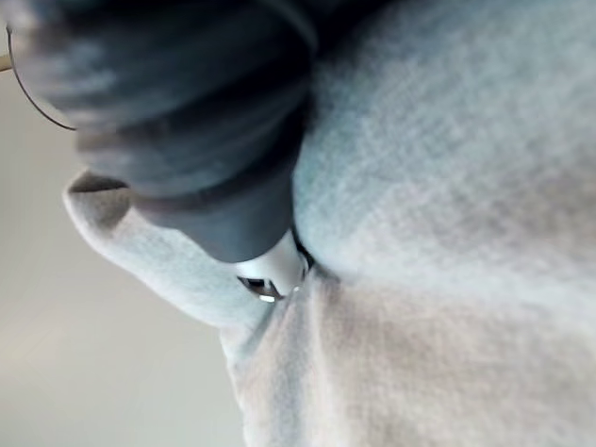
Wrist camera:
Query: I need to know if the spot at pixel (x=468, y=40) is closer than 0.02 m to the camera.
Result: no
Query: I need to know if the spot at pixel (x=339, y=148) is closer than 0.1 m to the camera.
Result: yes
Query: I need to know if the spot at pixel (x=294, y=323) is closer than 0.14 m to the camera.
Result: yes
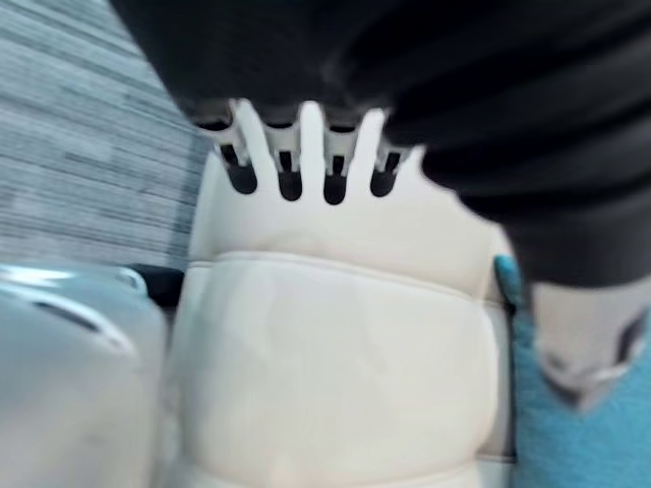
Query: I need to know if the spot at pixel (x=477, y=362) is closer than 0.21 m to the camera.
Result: no
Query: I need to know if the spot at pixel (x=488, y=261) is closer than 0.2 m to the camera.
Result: no
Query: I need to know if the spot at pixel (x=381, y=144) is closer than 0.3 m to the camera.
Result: yes
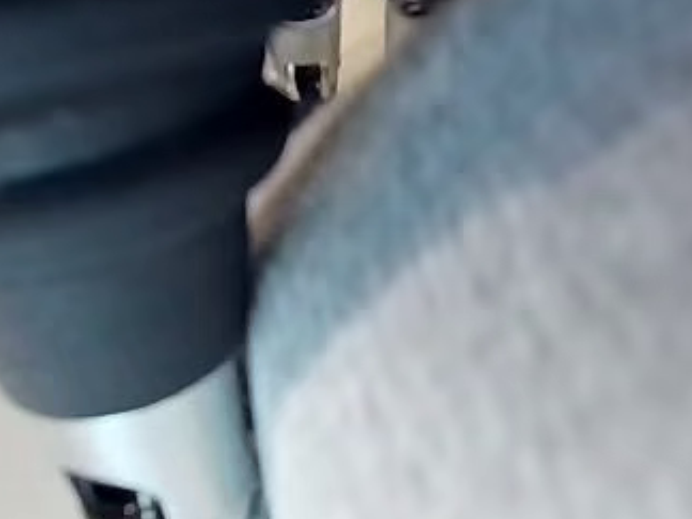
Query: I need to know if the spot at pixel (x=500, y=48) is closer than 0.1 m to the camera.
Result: yes
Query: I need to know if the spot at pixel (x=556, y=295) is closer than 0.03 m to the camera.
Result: no
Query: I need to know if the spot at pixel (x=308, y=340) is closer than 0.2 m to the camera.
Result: yes
